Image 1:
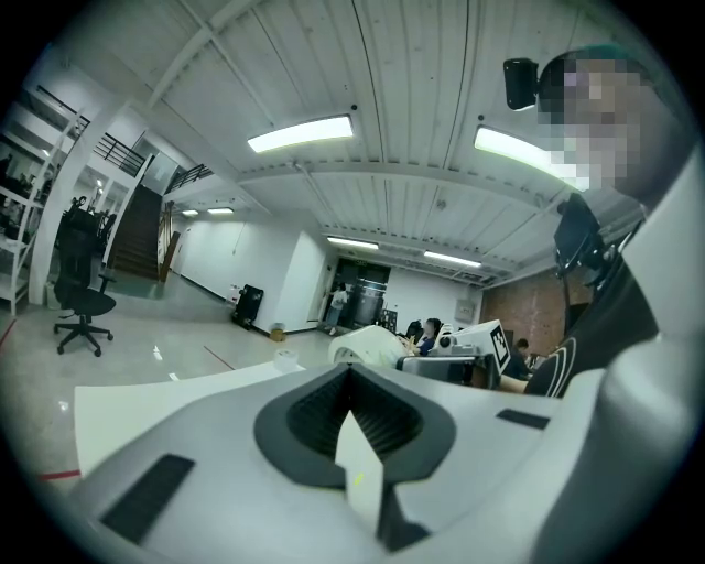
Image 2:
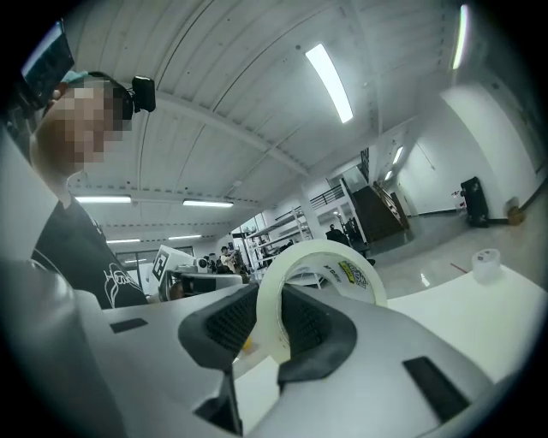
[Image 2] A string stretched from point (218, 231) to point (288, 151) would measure 3.8 m.
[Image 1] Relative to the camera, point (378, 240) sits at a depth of 3.4 m.
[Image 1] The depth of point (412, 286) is 4.2 m.
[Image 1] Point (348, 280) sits 4.5 m from the camera.
